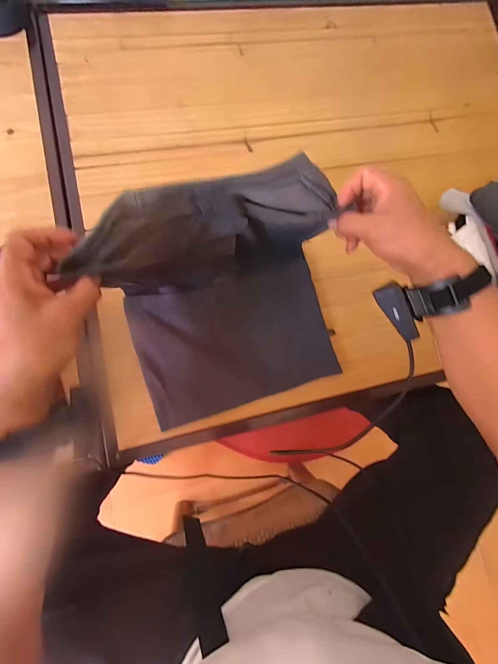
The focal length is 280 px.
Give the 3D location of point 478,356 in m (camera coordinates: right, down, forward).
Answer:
(0.227, 0.024, 0.276)

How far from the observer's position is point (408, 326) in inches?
12.61

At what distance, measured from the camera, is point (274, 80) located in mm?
548

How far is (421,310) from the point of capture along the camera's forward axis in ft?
1.010

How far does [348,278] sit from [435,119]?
40.7 cm

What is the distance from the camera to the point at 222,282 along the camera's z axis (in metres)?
0.449

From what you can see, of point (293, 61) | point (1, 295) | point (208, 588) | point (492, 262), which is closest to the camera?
point (1, 295)

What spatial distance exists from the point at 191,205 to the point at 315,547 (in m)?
0.502

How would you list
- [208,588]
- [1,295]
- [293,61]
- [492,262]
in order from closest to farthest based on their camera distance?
[1,295]
[208,588]
[492,262]
[293,61]

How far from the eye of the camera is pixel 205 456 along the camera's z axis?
760mm

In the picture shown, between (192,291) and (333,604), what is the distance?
1.426 feet

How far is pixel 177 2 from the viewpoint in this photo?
0.524m

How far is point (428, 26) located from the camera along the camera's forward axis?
0.573 meters

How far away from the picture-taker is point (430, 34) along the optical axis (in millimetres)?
570

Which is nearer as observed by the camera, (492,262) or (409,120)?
(492,262)

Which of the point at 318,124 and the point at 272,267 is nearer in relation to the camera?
the point at 272,267

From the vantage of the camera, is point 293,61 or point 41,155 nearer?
point 41,155

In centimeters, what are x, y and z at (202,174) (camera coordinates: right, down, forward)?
(-8.4, -28.1, 50.0)

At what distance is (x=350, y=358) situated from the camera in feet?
1.565

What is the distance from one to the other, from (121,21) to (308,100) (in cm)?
36.8

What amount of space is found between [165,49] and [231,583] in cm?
86.9

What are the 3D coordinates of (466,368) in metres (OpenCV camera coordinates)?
(0.226, 0.038, 0.291)

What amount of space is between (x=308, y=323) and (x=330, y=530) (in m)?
0.319
